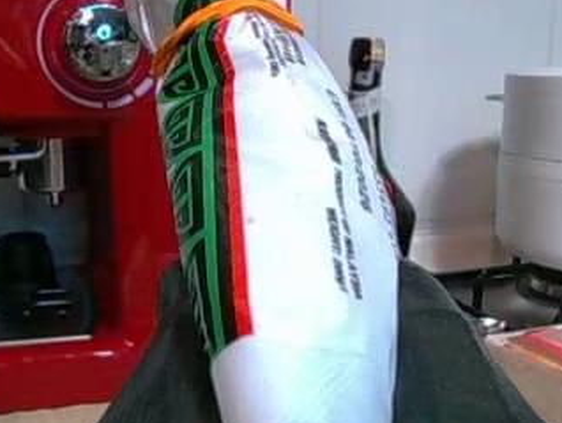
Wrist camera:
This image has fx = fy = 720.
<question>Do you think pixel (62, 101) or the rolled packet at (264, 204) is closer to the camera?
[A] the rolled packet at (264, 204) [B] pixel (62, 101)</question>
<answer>[A]</answer>
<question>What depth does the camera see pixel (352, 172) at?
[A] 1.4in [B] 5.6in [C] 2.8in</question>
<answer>[C]</answer>
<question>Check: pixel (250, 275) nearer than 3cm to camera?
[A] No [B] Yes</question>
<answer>[A]</answer>
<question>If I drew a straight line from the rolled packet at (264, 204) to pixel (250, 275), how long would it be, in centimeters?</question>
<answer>0.7cm</answer>
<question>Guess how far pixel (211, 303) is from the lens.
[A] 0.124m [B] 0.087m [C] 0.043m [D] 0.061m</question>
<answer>[D]</answer>
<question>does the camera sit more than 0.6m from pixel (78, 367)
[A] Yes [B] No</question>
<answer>[B]</answer>
